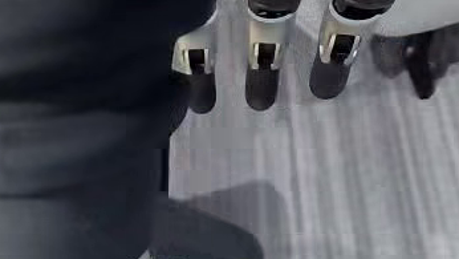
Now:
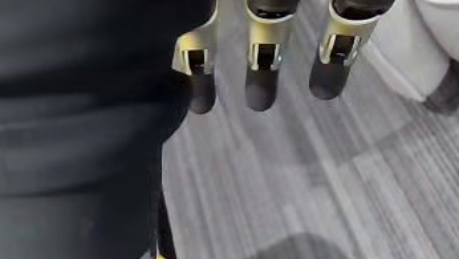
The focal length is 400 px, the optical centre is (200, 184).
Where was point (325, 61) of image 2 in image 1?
on the gripper
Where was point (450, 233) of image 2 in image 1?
[360, 176]
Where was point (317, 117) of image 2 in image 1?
[295, 65]
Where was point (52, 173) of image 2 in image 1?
on the gripper
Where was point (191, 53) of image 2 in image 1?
on the gripper
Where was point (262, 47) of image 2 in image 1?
on the gripper
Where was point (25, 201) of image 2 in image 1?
on the gripper
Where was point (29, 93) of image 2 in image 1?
on the gripper
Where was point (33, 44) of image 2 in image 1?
on the gripper
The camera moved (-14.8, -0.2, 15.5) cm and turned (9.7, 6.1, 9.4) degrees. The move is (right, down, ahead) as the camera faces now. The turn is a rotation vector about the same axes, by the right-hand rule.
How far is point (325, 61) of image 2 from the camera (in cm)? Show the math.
Same point in image 1: it moves with the camera, so can't triangulate
Estimated depth ≈ 15.6 cm
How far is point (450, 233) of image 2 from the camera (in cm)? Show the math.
Same point in image 1: (360, 176)
Lens distortion: small
With the camera's turn undone = (360, 176) rotated by (-9.7, -6.1, -9.4) degrees = (315, 221)
Shift in x = 315 - 450 = -135 px
Pixels from centre = 315 - 200 = 115 px
Depth = (focal length · move right - pixels from centre · move ahead) / shift = (400 · (-14.8) - 115 · 15.5) / (-135) = (-5920 - 1782.5) / (-135) = -7702.5 / (-135) = 57.1 cm
